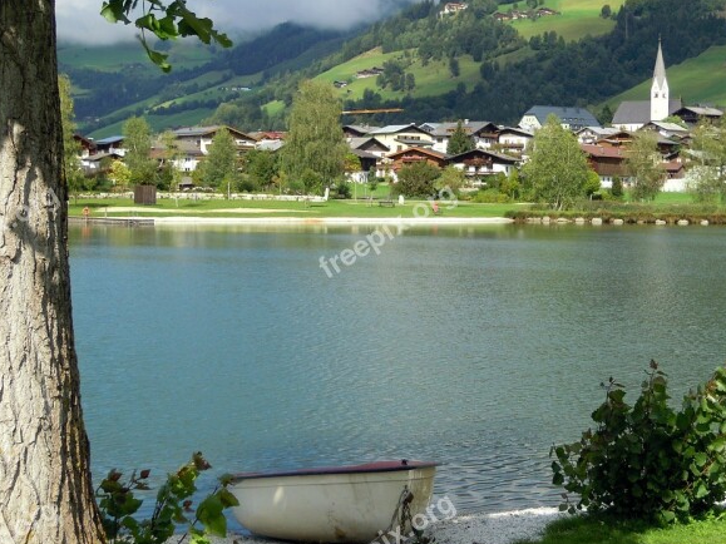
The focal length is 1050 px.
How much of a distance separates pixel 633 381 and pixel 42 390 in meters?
18.3

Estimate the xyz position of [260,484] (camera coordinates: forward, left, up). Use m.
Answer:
(10.99, 1.07, -2.21)

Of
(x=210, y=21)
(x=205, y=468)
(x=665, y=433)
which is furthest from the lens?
(x=665, y=433)

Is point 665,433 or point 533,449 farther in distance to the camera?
point 533,449

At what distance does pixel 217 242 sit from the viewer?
215ft

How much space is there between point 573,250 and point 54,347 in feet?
190

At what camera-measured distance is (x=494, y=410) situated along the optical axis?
63.9 ft

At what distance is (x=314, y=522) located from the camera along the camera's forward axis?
10800 millimetres

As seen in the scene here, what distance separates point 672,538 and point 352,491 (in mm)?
3118

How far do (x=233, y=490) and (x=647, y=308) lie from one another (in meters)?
26.1

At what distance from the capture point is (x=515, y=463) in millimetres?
15475

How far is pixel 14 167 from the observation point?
540 cm

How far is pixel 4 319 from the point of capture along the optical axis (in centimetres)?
538

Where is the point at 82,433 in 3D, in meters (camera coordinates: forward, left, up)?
(5.85, 1.54, -0.89)

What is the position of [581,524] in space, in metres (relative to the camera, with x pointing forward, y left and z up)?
(10.39, -2.18, -2.53)

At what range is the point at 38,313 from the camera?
5.49 meters

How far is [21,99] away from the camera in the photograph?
5425 millimetres

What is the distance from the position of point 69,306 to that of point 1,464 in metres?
0.92

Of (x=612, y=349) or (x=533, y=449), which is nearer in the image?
(x=533, y=449)

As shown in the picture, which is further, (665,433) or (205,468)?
(665,433)

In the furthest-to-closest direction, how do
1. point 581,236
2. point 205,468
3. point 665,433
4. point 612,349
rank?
point 581,236 > point 612,349 > point 665,433 > point 205,468

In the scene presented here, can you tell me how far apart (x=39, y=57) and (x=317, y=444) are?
12.2m

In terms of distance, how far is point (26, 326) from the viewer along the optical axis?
5437 mm
